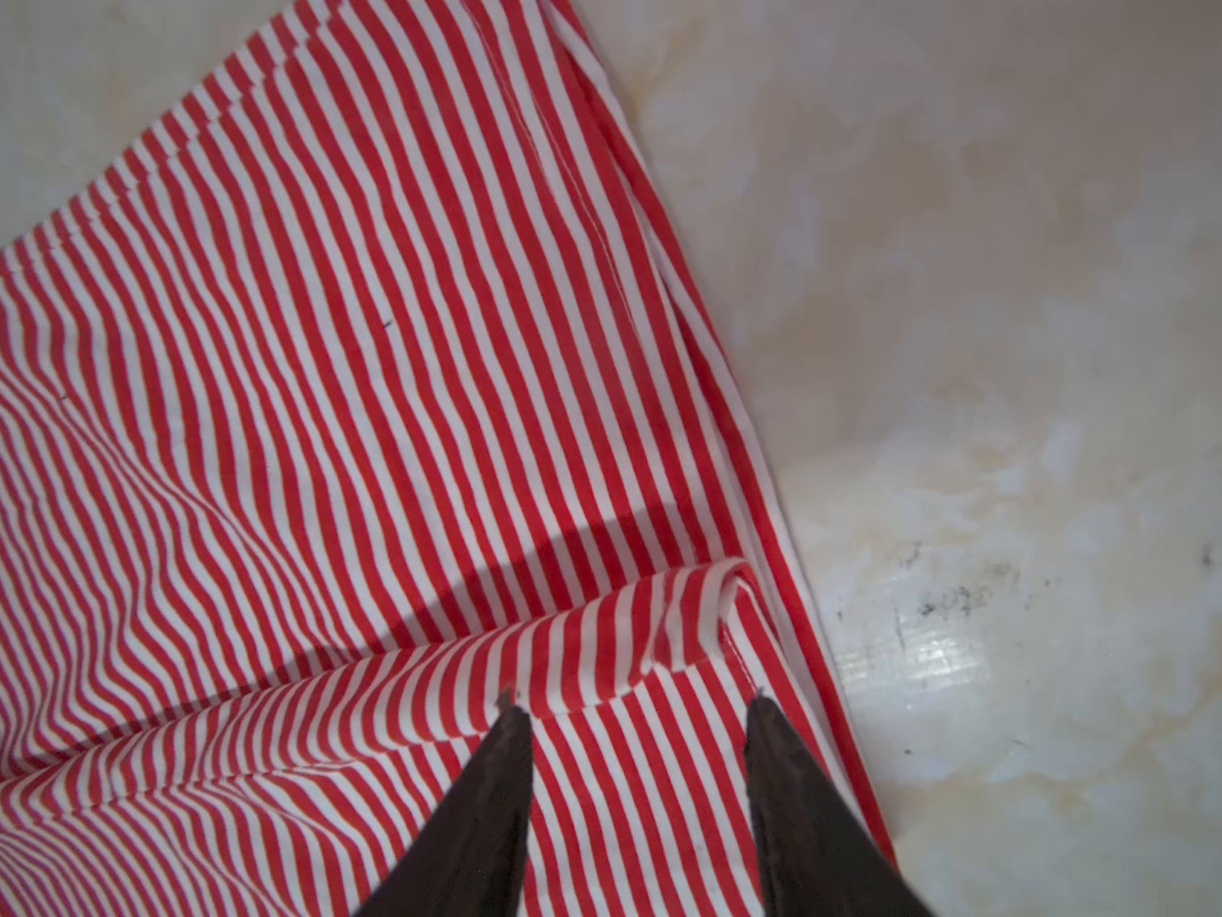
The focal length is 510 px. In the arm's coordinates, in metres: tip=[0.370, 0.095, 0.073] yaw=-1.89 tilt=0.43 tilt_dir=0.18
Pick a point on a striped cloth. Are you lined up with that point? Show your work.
Striped cloth: at (344, 466)
Spot straight below the gripper: (659, 650)
Gap right in the image ≈ -0.108 m
Gap up in the image ≈ 0.034 m
Image right, in the arm's axes = (cos(yaw), sin(yaw)) = (cos(-1.89), sin(-1.89)) = (-0.314, -0.949)
Image up, in the arm's axes = (-sin(yaw), cos(yaw)) = (0.949, -0.314)
Move = gap right * image right + gap up * image up = -0.108 * (-0.314, -0.949) + 0.034 * (0.949, -0.314) = (0.066, 0.092) m
Target = tip + move = (0.370, 0.095) + (0.066, 0.092) = (0.436, 0.187) m
Length of the move = sqrt(0.066^2 + 0.092^2) = 0.113 m
Lined up (within 0.02 m)? 0.113 >= 0.02, so no
